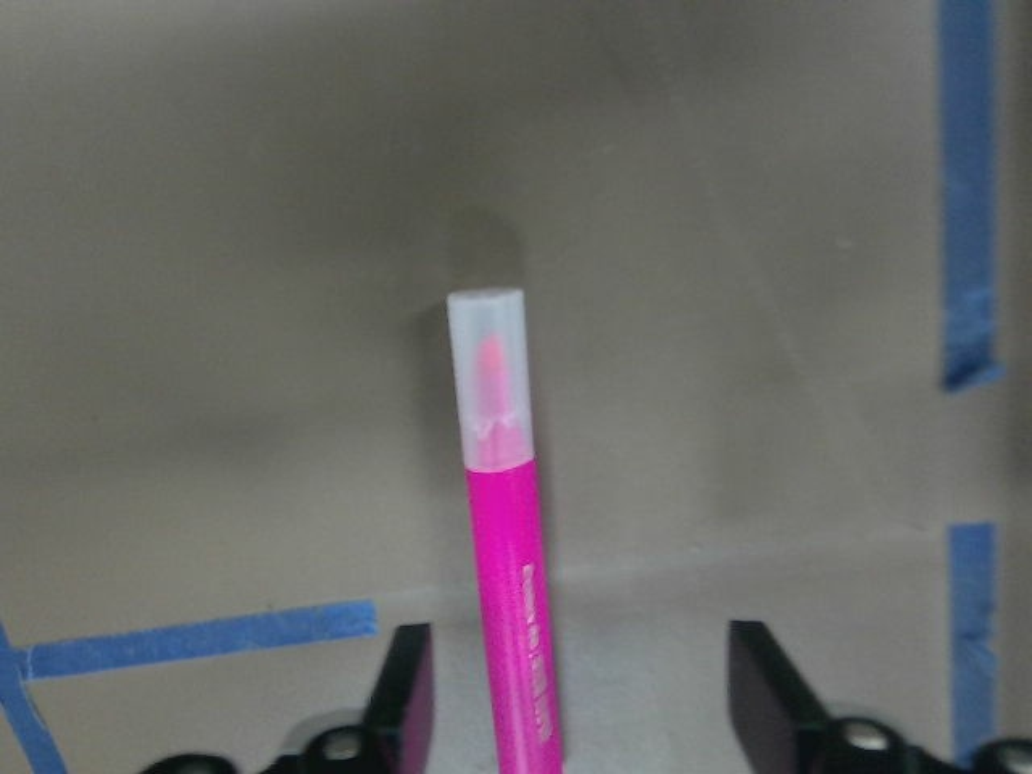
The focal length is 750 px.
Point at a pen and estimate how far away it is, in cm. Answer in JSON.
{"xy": [513, 613], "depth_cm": 16.9}
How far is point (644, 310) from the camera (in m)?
0.156
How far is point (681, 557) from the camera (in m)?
0.172
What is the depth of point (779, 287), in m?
0.153
